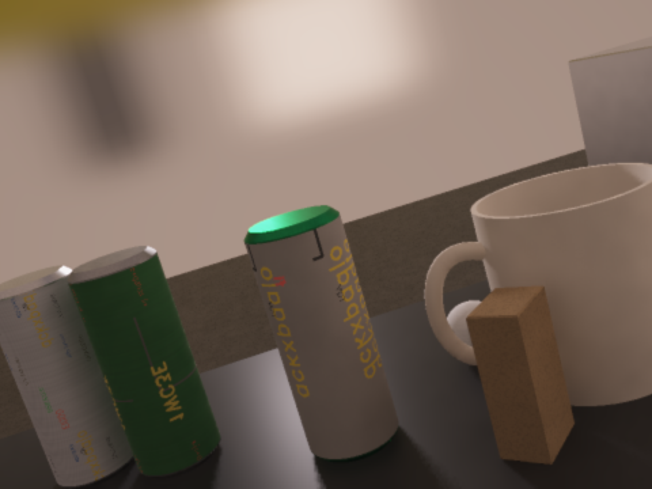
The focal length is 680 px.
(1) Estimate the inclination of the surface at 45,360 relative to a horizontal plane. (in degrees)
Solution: 90
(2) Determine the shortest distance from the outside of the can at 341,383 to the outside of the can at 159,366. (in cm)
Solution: 6.4
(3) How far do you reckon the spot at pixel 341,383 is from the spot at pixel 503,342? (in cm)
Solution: 9.0
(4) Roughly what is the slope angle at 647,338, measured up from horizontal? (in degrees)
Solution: 86
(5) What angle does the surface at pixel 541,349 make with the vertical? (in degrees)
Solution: 0
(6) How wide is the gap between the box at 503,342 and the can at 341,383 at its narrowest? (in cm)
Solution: 6.4
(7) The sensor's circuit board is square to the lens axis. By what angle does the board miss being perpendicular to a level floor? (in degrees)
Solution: 12
